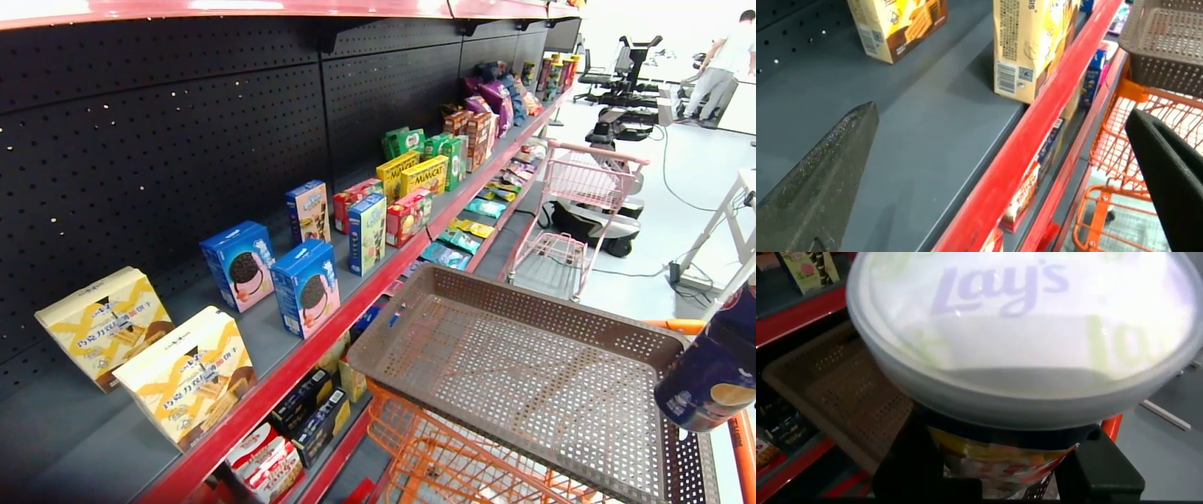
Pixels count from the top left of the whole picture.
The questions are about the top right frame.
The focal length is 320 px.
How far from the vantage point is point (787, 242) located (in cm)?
6.9

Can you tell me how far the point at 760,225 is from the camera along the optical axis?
2.82 inches

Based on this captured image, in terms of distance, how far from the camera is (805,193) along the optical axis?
0.268 feet

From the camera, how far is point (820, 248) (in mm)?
82

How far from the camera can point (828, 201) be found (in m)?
0.09

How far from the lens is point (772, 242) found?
6.8 cm
